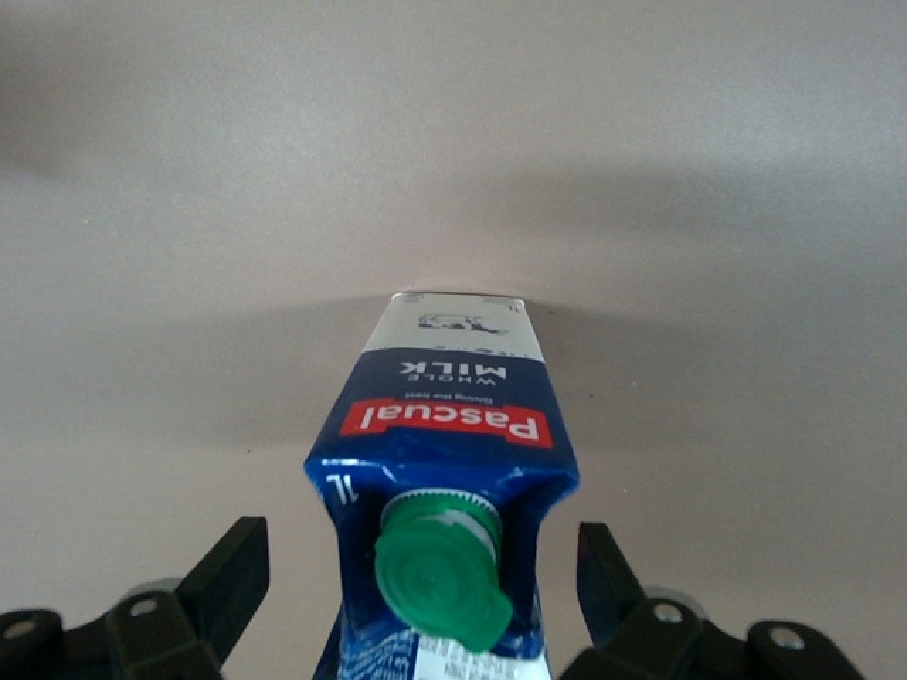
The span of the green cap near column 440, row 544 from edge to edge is 2.7 cm.
